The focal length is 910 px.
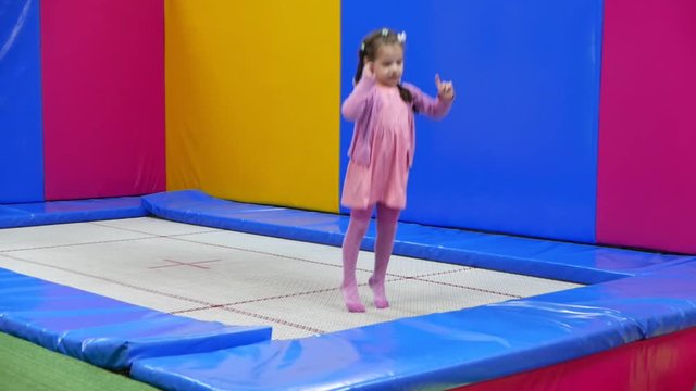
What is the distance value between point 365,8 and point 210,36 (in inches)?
61.9

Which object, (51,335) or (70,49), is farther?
(70,49)

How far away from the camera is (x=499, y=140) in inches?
187

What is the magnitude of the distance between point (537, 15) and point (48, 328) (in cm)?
296

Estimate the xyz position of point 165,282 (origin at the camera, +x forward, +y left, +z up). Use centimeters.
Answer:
(387, 77, -37)

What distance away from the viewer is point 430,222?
16.8 feet

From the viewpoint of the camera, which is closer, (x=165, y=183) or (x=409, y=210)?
(x=409, y=210)

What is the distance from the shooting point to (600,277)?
3717 millimetres

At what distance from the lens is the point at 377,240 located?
3322 mm

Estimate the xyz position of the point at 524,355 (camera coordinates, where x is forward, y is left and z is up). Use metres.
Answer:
(2.32, -0.45, -0.41)

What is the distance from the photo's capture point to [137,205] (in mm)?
6160

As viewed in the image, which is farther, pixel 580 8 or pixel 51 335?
pixel 580 8

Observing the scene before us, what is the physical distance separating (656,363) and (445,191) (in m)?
2.32

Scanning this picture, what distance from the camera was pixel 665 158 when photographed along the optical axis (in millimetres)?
4098

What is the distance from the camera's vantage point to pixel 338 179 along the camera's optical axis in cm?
563

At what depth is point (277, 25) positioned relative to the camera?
19.5ft

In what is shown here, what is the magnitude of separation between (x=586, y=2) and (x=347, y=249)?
1.90 m

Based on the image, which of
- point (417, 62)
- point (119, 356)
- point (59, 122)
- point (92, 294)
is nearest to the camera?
point (119, 356)

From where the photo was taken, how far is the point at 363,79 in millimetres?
3135

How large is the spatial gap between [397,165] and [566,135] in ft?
5.19

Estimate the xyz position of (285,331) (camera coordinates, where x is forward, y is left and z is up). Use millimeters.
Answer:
(2980, 204, -445)

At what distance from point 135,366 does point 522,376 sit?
0.97m

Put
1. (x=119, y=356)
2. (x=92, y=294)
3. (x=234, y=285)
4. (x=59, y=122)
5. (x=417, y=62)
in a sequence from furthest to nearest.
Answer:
1. (x=59, y=122)
2. (x=417, y=62)
3. (x=234, y=285)
4. (x=92, y=294)
5. (x=119, y=356)
